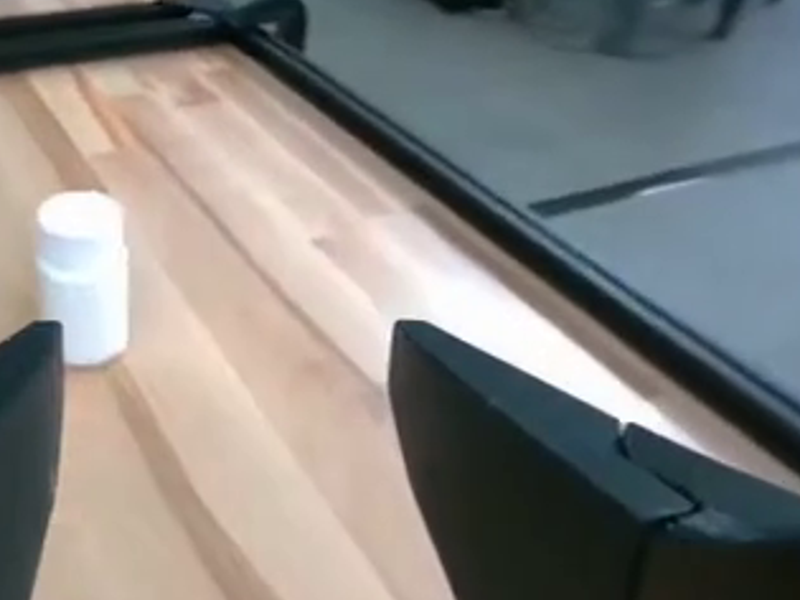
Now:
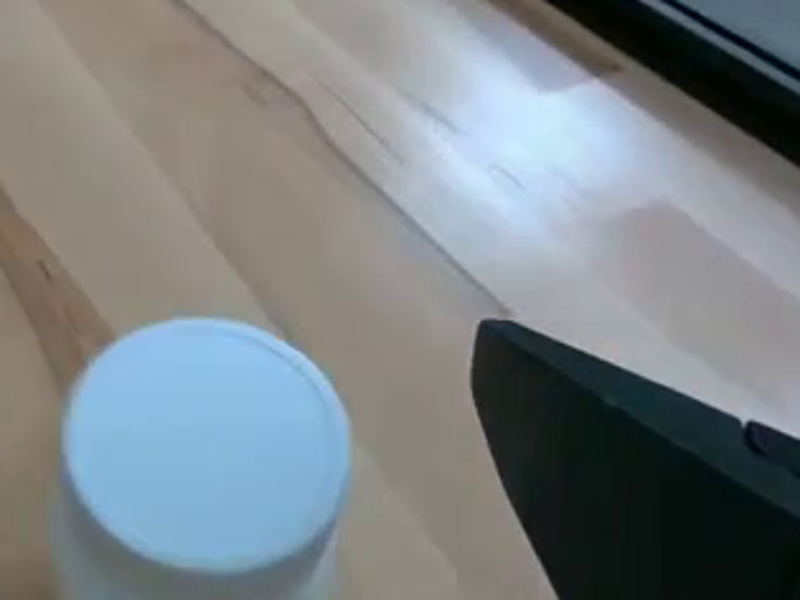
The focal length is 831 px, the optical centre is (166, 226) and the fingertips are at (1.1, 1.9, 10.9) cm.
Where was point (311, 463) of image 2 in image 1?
out of view
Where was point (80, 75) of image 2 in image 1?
[241, 392]
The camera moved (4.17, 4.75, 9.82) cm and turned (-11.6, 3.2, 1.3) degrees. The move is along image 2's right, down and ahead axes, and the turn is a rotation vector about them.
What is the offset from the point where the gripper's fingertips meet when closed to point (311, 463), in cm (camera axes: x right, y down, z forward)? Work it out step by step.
Match in image 1: out of view, so can't triangulate
Estimated depth ≈ 9.9 cm
Right of the camera = (x - centre x) * depth / focal length = (311 - 166) * 9.9 / 831 = 1.7 cm
Down from the camera = (y - centre y) * depth / focal length = (463 - 226) * 9.9 / 831 = 2.8 cm
Offset = (right, down, depth) - fingertips = (1.7, 2.8, 9.9) - (1.1, 1.9, 10.9) = (0.6, 0.9, -1.0) cm
If I closed now, would that point be between the fingertips? yes
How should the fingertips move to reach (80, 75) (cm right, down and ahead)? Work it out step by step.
Match in image 1: (241, 392)
Lens distortion: small
Without the rotation = (241, 392) rotated by (11.6, -3.2, -1.3) degrees = (195, 220)
Parallax in y = 220 - 75 = 145 px
Pixels from centre = 220 - 226 = -6 px
Depth = (focal length * move down - pixels from centre * move ahead) / parallax = (831 * 4.75 - (-6) * 9.82) / 145 = (3947.25 - (-58.92)) / 145 = 4006.17 / 145 = 27.6 cm
Right of the camera = (x - centre x) * depth / focal length = (80 - 166) * 27.6 / 831 = -2.9 cm
Down from the camera = (y - centre y) * depth / focal length = (75 - 226) * 27.6 / 831 = -5.0 cm
Offset = (right, down, depth) - fingertips = (-2.9, -5.0, 27.6) - (1.1, 1.9, 10.9) = (-4.0, -6.9, 16.7) cm
If I closed now, would that point be between the fingertips? no
